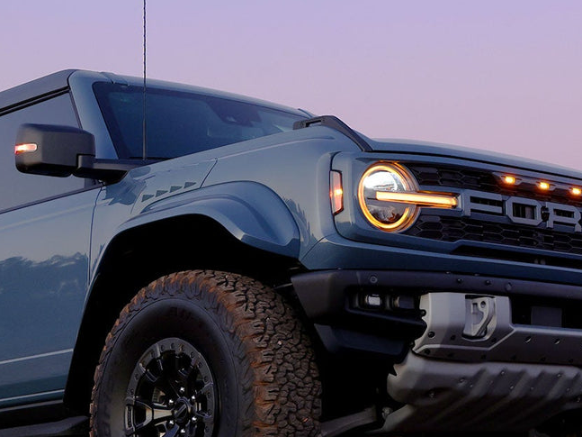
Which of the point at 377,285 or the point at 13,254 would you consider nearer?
the point at 377,285

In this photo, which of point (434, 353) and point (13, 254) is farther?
point (13, 254)

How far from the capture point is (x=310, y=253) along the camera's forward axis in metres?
4.40

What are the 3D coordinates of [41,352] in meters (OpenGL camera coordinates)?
(-1.13, -0.61, -5.41)

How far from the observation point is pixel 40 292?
545 cm

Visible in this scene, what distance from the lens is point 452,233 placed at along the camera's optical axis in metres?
4.60

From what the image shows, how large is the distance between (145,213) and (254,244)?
627mm

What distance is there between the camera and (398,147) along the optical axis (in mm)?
4635

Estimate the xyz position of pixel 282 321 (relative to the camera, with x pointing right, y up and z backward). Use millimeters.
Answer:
(-30, -375, -4398)

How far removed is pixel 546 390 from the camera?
188 inches

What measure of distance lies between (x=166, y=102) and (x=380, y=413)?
202 cm

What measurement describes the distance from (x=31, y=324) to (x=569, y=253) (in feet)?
7.90

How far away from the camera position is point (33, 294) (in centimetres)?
548

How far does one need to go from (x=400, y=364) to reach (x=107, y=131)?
190cm

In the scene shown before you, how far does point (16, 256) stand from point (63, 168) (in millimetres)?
731

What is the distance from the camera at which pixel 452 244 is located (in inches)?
179

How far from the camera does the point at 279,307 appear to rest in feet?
14.6

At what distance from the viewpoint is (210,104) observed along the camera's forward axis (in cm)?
605

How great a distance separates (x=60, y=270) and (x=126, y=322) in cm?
71

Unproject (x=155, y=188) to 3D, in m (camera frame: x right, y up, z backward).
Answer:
(-0.57, 0.12, -5.03)
